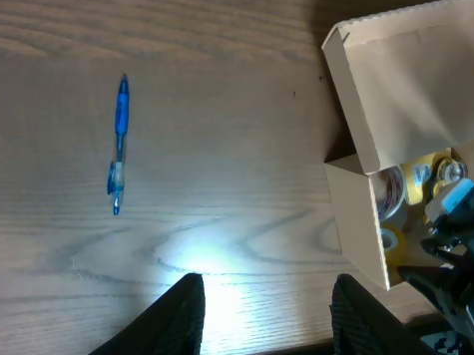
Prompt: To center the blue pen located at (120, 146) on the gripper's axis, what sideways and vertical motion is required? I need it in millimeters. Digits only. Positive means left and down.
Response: [+153, +49]

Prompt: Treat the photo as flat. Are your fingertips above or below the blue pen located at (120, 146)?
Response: below

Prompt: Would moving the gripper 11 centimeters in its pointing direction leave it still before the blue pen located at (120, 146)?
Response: yes

